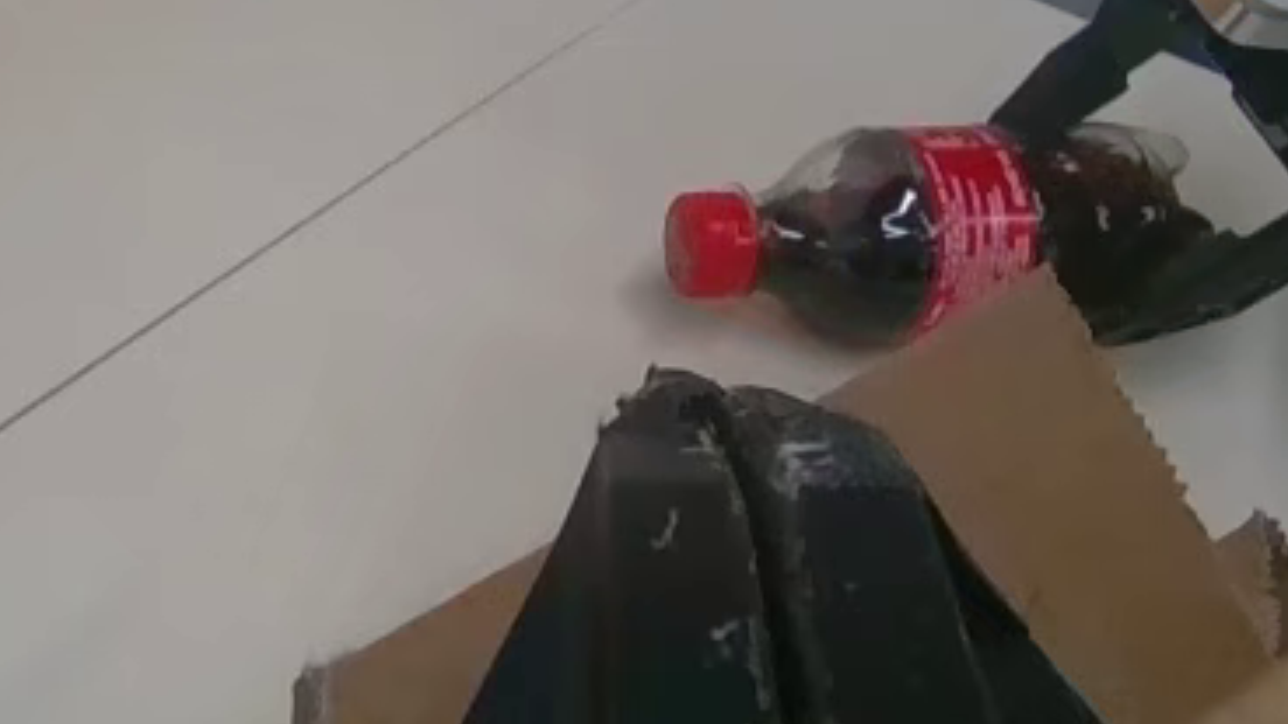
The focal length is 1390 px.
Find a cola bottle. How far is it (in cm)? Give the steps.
Pixel: (894, 225)
Edge pixels: (665, 245), (1207, 224)
Apparent size = sqrt((1207 - 665)**2 + (245 - 224)**2) = 542 px
Physical size ~ 14.5 cm
Distance = focal length * physical size / apparent size = 1390 * 14.5 / 542 = 37.2 cm
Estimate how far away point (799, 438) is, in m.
0.08
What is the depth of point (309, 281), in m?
0.38
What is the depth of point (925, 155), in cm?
36.2
